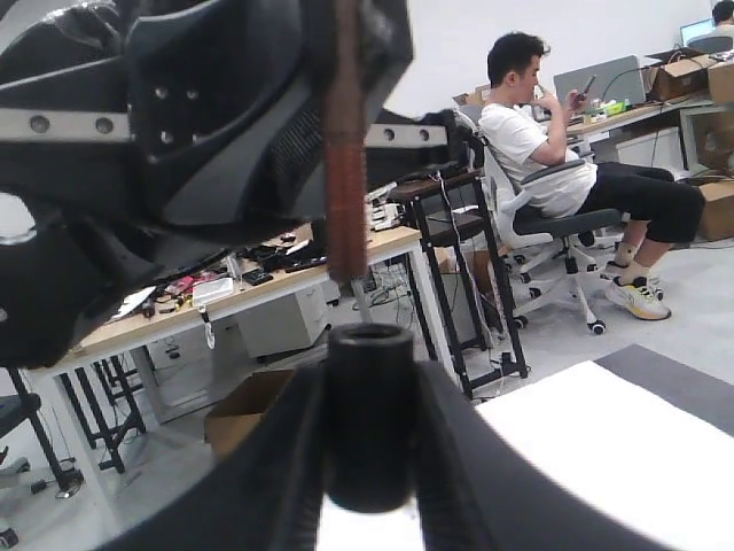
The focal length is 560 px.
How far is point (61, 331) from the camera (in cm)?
25.3
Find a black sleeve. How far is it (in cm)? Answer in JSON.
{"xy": [367, 441], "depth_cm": 10.5}
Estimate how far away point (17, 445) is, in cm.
252.7
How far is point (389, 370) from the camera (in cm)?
10.6
